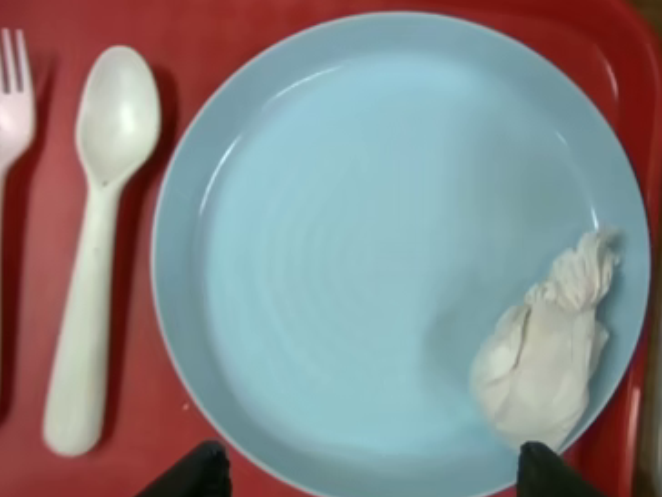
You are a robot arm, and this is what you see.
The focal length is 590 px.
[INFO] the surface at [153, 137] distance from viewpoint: 243 millimetres.
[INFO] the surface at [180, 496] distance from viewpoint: 74 millimetres.
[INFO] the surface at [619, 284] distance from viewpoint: 216 millimetres.
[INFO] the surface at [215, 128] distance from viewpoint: 236 millimetres.
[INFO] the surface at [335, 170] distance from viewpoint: 241 millimetres.
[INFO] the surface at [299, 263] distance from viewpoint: 239 millimetres.
